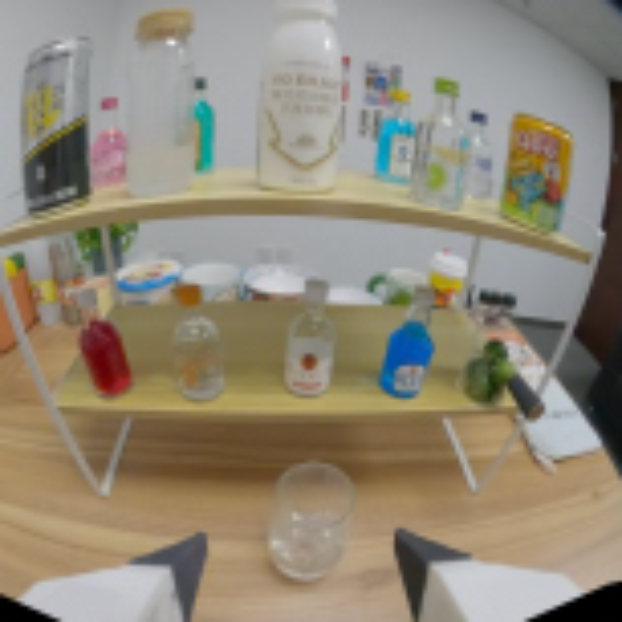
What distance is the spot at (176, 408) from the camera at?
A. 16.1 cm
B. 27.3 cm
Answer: B. 27.3 cm
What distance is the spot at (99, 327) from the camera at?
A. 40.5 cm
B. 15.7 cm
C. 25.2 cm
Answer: C. 25.2 cm
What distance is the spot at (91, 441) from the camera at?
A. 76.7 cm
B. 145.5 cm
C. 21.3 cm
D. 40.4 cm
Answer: D. 40.4 cm
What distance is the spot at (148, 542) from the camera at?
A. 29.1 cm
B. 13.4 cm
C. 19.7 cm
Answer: A. 29.1 cm
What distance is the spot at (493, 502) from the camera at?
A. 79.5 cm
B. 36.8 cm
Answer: B. 36.8 cm
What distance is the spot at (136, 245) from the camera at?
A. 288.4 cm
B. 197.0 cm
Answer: B. 197.0 cm
